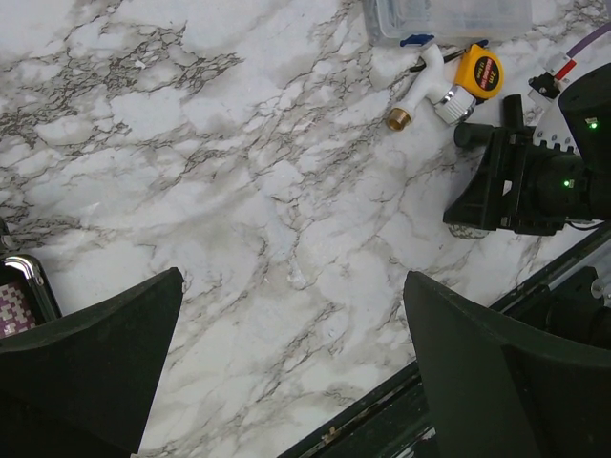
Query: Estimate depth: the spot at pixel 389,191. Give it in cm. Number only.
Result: 42
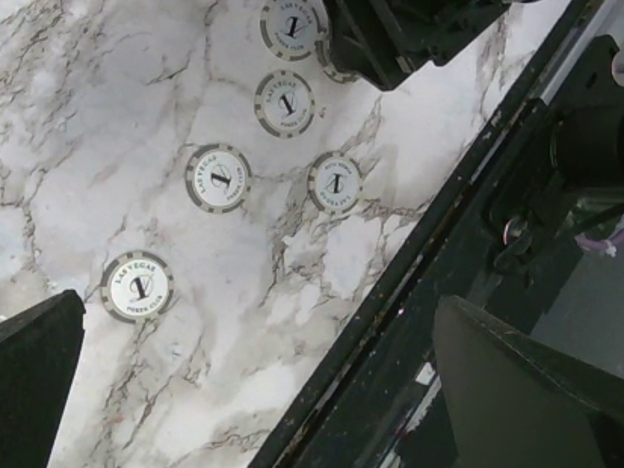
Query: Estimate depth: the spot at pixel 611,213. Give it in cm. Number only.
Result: 46
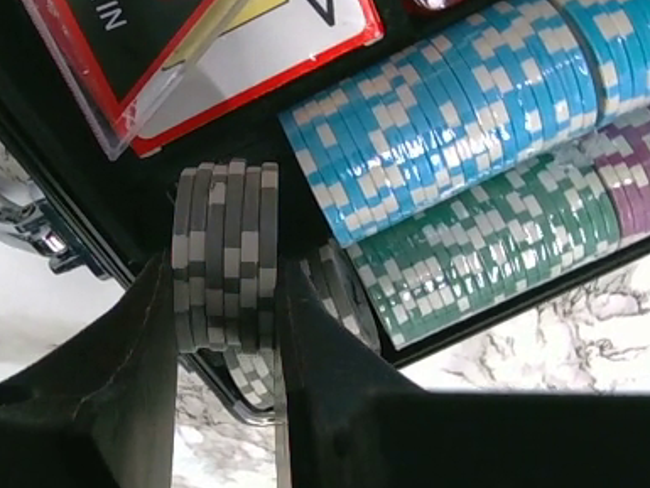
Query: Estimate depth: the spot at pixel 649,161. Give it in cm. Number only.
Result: 18
